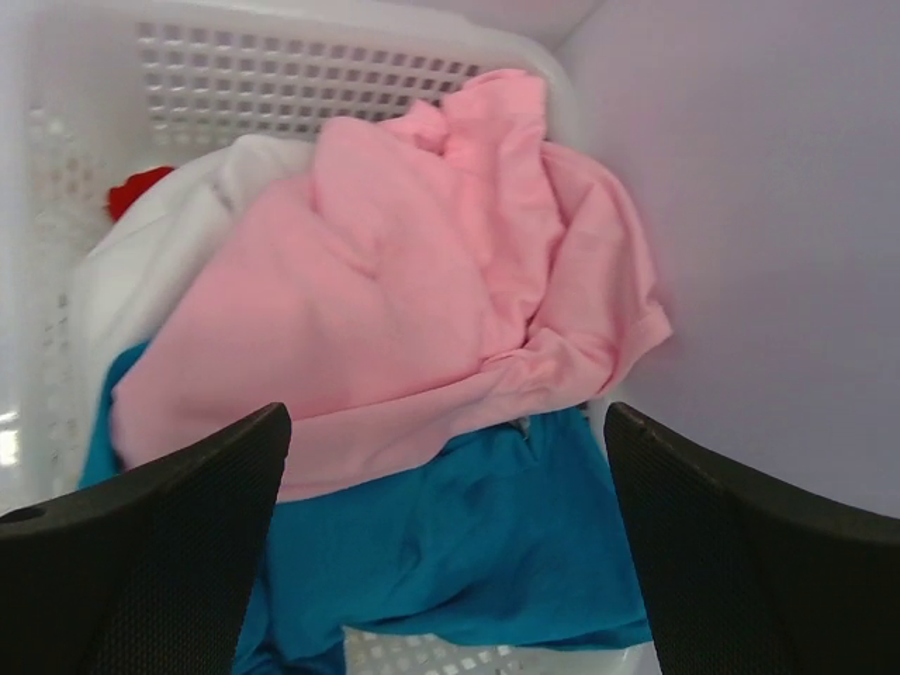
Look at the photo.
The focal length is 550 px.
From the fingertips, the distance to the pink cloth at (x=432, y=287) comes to 122 mm.
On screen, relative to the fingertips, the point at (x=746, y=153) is higher.
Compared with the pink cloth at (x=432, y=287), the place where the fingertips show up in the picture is lower.
